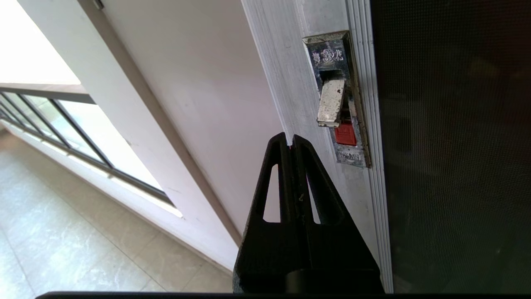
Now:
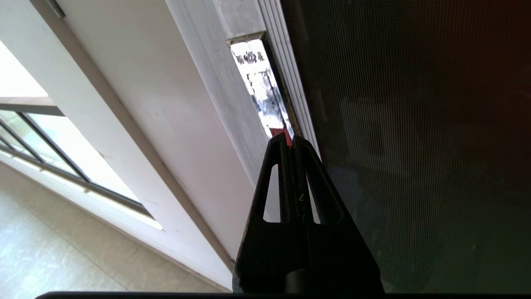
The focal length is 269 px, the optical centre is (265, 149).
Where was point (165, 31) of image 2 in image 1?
[203, 23]
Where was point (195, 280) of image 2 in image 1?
[211, 268]
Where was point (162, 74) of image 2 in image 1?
[196, 65]
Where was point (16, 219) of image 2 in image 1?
[44, 200]
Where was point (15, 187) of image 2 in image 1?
[43, 170]
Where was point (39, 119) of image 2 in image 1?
[68, 106]
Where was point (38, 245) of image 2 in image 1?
[64, 226]
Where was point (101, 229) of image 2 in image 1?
[122, 214]
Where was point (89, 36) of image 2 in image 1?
[125, 26]
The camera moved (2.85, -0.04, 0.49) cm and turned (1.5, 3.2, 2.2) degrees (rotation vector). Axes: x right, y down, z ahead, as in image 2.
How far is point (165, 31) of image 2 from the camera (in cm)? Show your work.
Same point in image 1: (203, 23)
Lens distortion: small
Corrected for the turn = (203, 23) rotated by (-1.5, -3.2, -2.2) degrees = (183, 32)
Disparity in x = 183 - 165 = 18 px
Pixels from centre = 183 - 265 = -82 px
Depth = (focal length × move right - pixels from centre × move ahead) / disparity = (269 × 2.85 - (-82) × 0.49) / 18 = (766.65 - (-40.18)) / 18 = 806.83 / 18 = 44.8 cm
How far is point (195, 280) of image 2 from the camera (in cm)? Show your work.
Same point in image 1: (211, 268)
Lens distortion: small
Corrected for the turn = (211, 268) rotated by (-1.5, -3.2, -2.2) degrees = (199, 280)
Disparity in x = 199 - 195 = 4 px, too small to triangulate
Estimated depth ≈ 169.1 cm
